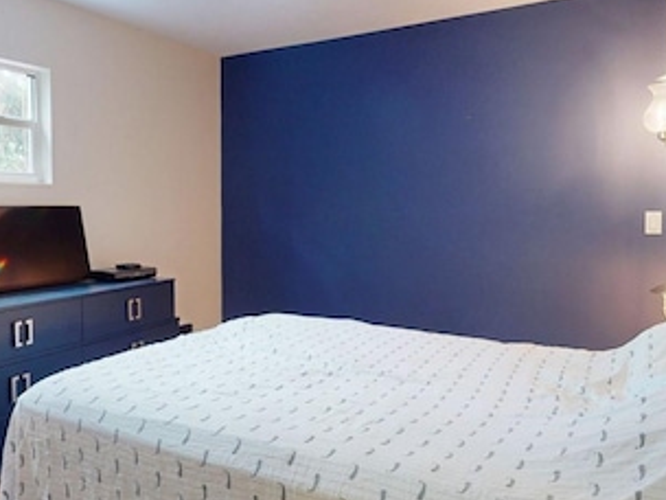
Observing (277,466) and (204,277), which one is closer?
(277,466)

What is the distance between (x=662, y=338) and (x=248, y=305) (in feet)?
10.5

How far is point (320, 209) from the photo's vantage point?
4315 millimetres

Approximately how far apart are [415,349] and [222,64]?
10.3 ft

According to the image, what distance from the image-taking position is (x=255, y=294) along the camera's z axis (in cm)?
464

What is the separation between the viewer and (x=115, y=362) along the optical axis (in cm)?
207

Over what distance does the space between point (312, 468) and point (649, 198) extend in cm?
280

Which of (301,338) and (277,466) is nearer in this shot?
(277,466)

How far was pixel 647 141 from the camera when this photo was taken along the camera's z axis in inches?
135

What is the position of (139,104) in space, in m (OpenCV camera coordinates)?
(-1.36, -1.01, 3.85)

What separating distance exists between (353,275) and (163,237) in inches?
55.1

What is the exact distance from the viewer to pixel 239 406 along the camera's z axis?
1704mm

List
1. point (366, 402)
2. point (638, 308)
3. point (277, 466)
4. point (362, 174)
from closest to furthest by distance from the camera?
point (277, 466) < point (366, 402) < point (638, 308) < point (362, 174)

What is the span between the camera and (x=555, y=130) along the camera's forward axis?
11.8ft

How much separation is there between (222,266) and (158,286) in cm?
129

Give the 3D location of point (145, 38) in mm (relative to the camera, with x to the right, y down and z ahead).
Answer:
(-1326, -1475, 3878)

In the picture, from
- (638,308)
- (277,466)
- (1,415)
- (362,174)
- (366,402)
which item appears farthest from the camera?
(362,174)

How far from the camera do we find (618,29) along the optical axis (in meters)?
3.41

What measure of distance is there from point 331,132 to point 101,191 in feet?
5.47

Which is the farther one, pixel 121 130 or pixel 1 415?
pixel 121 130

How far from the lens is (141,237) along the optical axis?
155 inches

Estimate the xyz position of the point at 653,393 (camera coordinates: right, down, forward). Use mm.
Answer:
(719, 324, 1457)

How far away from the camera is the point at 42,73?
3202 millimetres
